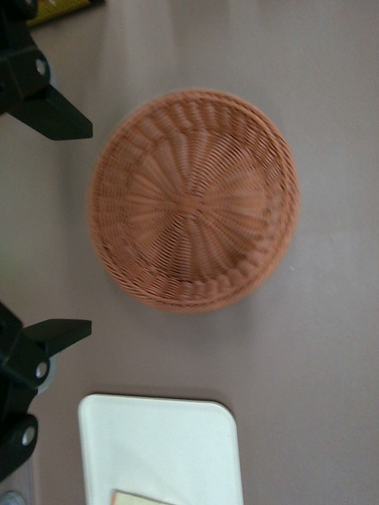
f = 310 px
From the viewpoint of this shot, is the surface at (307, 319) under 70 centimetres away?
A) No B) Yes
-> B
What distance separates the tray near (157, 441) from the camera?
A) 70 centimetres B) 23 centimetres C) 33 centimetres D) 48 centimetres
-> D
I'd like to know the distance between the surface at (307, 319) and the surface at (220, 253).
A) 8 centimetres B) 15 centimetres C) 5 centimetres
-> B
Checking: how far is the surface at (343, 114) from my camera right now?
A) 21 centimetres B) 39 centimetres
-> B
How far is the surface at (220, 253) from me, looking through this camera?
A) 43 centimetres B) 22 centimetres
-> A
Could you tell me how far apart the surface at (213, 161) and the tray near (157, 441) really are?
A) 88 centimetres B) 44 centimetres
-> B
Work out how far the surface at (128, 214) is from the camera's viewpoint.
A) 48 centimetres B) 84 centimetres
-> A
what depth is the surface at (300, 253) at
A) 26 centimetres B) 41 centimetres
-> B
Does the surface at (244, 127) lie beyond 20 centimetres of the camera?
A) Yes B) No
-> A
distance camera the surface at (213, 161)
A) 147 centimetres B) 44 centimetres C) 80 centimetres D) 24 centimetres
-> B
